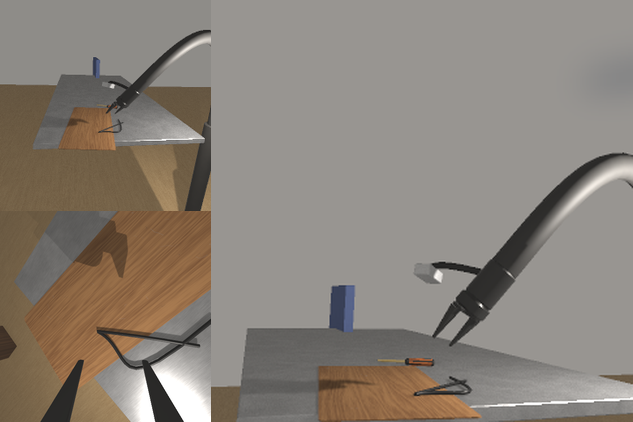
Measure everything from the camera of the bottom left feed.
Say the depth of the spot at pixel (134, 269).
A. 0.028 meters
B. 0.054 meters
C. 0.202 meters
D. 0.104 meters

C. 0.202 meters

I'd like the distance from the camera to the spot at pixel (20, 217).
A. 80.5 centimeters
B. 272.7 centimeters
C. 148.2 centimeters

C. 148.2 centimeters

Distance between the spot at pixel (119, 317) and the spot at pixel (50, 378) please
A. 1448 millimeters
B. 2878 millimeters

A. 1448 millimeters

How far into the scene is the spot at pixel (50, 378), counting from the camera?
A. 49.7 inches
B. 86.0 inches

A. 49.7 inches

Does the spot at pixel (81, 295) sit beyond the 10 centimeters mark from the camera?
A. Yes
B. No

A. Yes

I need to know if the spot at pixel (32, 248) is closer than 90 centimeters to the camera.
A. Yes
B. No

B. No

